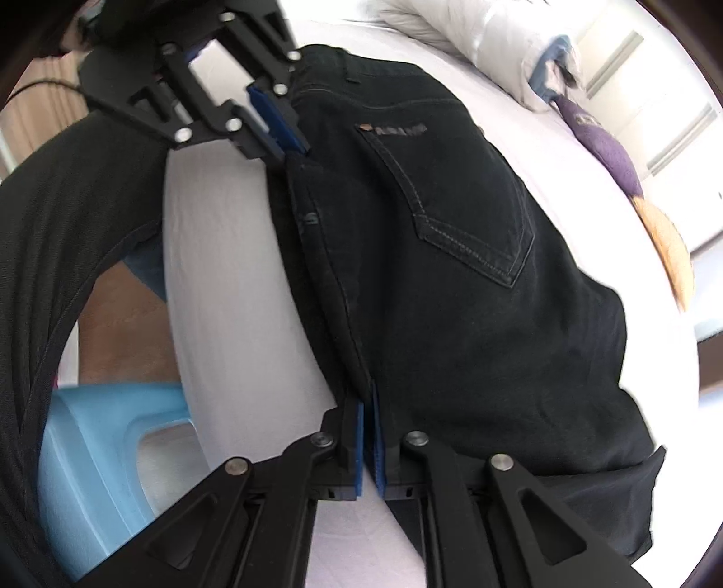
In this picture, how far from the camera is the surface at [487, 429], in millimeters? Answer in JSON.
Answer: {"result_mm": 137}
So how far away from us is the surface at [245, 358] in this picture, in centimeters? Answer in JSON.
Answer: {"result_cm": 13.1}
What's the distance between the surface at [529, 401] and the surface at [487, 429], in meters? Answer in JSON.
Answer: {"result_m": 0.037}
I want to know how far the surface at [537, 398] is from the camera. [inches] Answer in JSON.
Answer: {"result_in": 5.8}
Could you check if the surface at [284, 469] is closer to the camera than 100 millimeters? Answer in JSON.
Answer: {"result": true}
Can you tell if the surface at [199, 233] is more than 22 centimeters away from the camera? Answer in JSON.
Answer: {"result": false}
